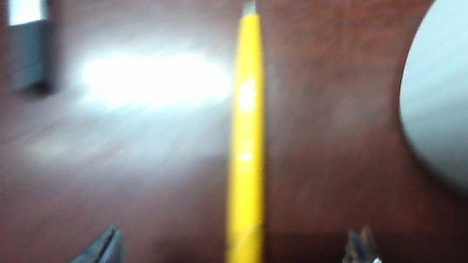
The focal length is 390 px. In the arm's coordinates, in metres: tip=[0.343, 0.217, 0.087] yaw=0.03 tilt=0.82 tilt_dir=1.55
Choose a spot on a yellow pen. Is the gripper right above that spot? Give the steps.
Yellow pen: at (245, 149)
Going straight down, the gripper lands at: (236, 229)
Gap right in the picture ≈ 0.002 m
Gap up in the picture ≈ 0.025 m
Picture right, in the arm's axes = (cos(yaw), sin(yaw)) = (cos(0.03), sin(0.03)) = (1.000, 0.030)
Picture up, in the arm's axes = (-sin(yaw), cos(yaw)) = (-0.030, 1.000)
Move = gap right × picture right + gap up × picture up = 0.002 × (1.000, 0.030) + 0.025 × (-0.030, 1.000) = (0.001, 0.025) m
Goal = tip + move = (0.343, 0.217) + (0.001, 0.025) = (0.344, 0.242) m
Distance to move = √(0.001² + 0.025²) = 0.025 m
Lined up (within 0.02 m)? 0.025 ≥ 0.02, so no
